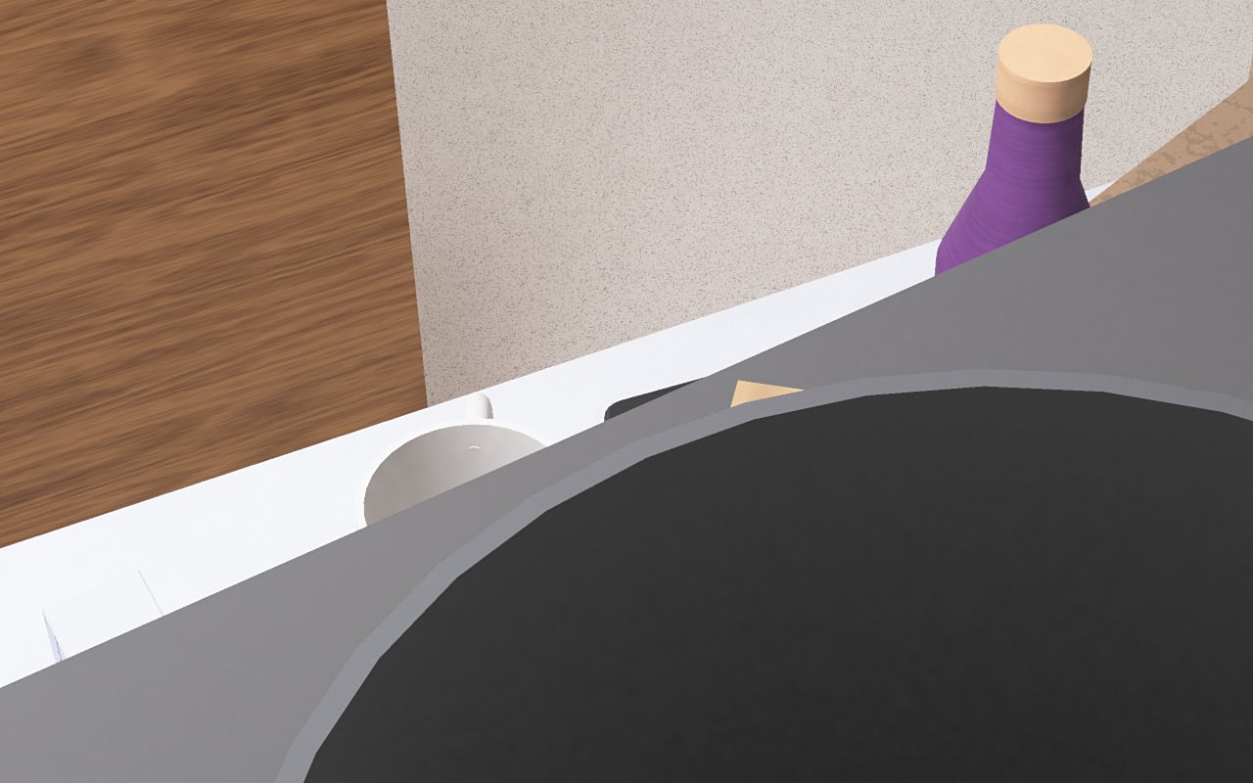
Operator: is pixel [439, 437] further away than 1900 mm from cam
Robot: no
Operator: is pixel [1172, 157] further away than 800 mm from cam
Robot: yes
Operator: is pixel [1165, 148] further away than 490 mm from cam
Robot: yes
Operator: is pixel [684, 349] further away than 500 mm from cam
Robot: yes
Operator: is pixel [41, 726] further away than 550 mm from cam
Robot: no
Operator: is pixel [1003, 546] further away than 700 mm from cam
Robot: no
